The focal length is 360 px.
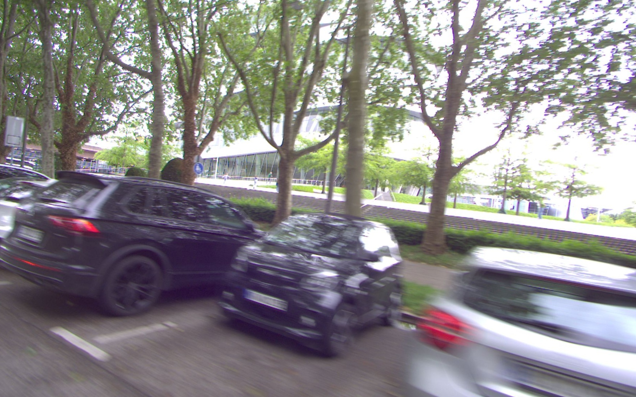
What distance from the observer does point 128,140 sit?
6190 centimetres

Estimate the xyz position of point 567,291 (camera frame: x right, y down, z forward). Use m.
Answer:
(1.46, 0.53, 2.10)

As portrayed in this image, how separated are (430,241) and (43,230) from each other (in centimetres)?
1201

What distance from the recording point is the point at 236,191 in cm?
3515

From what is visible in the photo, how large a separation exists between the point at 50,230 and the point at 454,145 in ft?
41.3

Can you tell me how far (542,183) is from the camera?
3743 centimetres

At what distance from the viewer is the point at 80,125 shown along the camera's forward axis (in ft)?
92.3

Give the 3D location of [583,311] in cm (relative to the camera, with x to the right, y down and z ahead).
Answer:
(221, 91, 297)

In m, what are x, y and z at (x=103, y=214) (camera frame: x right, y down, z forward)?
(-2.38, 0.17, 3.96)

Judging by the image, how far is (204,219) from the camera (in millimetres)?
5288

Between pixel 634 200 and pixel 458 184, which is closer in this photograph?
pixel 458 184

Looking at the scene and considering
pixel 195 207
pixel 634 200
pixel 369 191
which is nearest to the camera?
pixel 195 207

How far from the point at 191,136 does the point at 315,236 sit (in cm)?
1702

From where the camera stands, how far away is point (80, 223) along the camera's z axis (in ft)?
12.4

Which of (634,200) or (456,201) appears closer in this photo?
(456,201)

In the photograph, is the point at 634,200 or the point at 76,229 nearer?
the point at 76,229

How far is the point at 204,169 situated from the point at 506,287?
18430mm

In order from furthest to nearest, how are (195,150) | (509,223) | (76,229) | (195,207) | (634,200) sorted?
(634,200) → (509,223) → (195,150) → (195,207) → (76,229)

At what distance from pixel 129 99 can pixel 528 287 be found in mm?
30697

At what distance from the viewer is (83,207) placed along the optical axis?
3.93 m

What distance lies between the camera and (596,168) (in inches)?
1326

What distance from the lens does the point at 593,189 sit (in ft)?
113

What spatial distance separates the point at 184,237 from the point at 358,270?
2.42 meters
